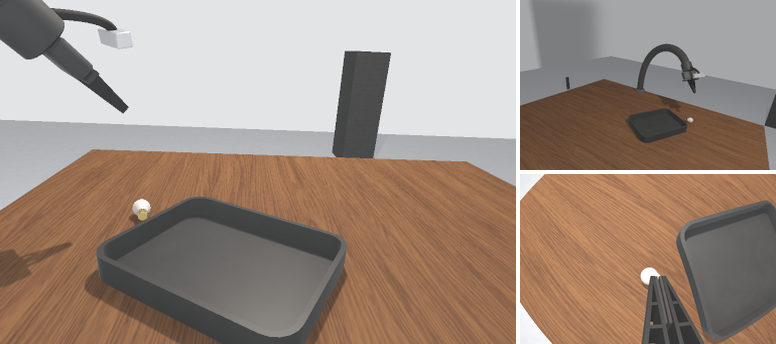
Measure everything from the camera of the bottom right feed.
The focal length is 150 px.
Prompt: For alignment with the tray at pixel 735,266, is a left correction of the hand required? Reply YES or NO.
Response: NO.

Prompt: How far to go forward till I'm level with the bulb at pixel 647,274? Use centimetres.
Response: 13.1 centimetres.

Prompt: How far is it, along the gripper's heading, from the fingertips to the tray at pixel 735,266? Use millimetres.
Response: 142 millimetres.

